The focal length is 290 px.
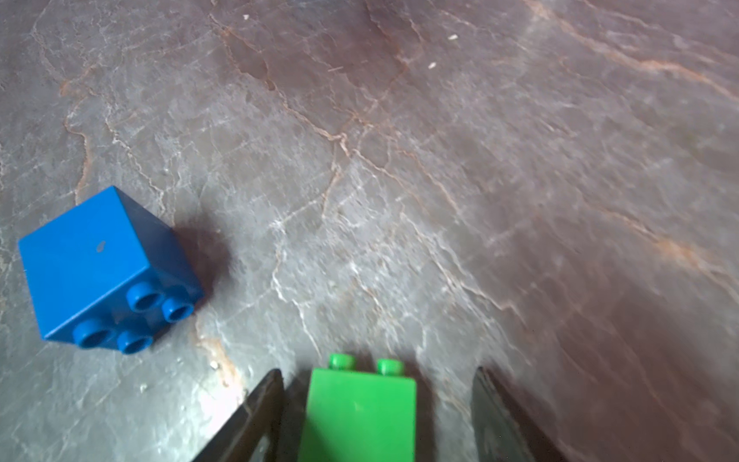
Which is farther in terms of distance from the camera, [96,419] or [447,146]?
[447,146]

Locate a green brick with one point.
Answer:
[360, 428]

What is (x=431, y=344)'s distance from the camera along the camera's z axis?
0.11m

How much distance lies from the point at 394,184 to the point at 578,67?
5.11 inches

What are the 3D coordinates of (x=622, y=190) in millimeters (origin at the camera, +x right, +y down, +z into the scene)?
(113, -17, 128)

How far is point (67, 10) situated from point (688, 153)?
0.41m

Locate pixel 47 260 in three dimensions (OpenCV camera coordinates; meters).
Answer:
(-0.102, 0.009, 0.093)

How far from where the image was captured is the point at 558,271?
0.12m

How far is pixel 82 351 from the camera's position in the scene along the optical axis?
0.11 meters

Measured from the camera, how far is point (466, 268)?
0.12 m

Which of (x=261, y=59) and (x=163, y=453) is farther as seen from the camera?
(x=261, y=59)

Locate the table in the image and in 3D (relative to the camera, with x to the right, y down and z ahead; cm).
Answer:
(455, 195), at (3.9, -1.5, 13.1)

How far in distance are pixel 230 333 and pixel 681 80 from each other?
25.3 cm

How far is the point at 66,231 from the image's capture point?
9.7 cm

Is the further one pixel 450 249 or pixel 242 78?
pixel 242 78

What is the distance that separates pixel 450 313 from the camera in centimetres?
11.0

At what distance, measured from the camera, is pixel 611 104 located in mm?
150

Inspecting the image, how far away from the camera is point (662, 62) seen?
6.34 inches

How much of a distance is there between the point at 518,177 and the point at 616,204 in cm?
4.2
